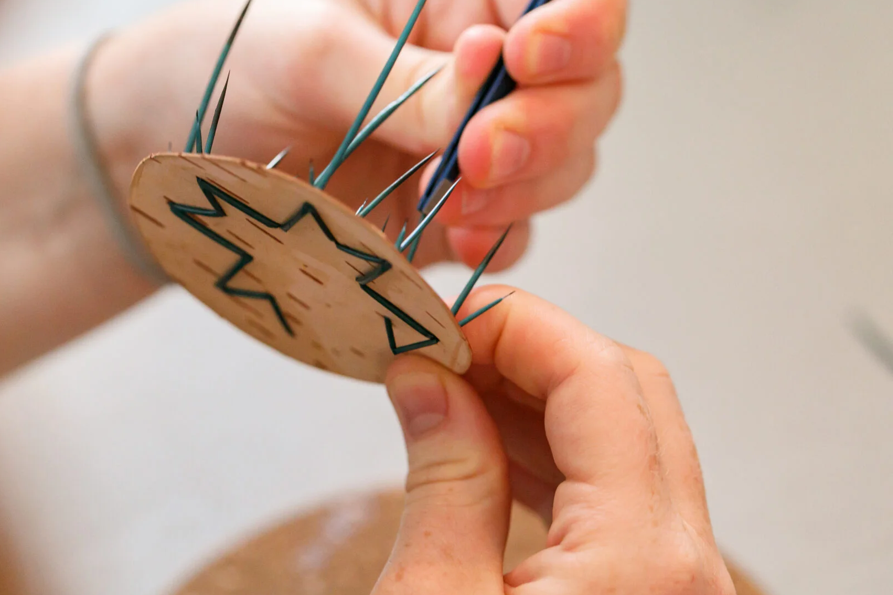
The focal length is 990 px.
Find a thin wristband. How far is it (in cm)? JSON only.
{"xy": [101, 173], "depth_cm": 25.9}
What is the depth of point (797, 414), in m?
0.280
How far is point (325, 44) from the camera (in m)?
0.212
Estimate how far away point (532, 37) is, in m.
0.189
